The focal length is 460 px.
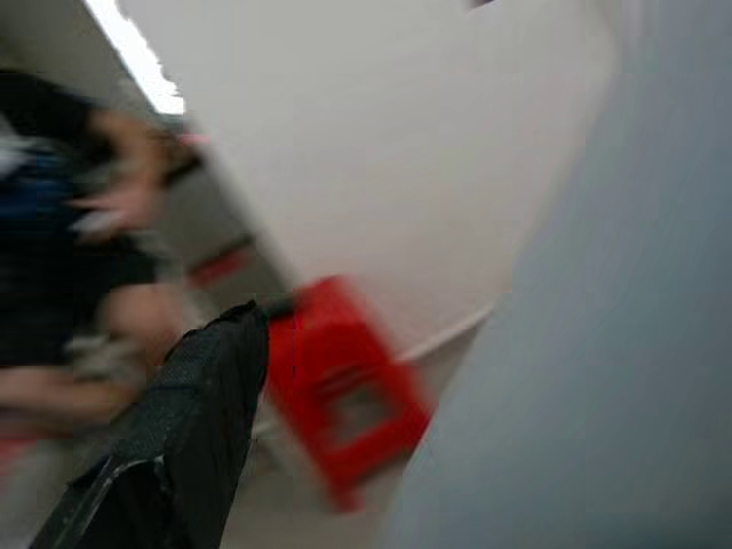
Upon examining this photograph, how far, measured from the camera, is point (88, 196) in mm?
919

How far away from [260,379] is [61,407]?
1.003 meters

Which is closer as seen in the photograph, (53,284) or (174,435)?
(174,435)

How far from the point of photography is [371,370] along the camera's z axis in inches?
39.27

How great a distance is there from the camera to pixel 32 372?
2.854 feet

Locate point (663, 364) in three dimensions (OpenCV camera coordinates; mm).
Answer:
(86, 27, 134)

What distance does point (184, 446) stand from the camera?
2.49 inches

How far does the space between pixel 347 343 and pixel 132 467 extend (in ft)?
3.034

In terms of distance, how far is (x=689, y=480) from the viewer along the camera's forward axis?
13.1cm

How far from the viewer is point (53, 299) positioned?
0.906 meters

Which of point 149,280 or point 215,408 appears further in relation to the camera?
point 149,280

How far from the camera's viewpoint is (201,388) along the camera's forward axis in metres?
0.071

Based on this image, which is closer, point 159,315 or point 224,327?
point 224,327

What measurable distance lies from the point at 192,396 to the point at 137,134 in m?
1.048

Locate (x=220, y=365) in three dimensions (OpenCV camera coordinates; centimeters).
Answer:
(-2.5, 1.6, 7.6)

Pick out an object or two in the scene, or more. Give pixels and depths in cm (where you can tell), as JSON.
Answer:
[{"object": "blurred person", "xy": [80, 230], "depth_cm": 90.9}, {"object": "red stool", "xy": [343, 400]}, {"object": "leg", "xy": [596, 343]}]

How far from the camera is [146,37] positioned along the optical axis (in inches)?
38.68
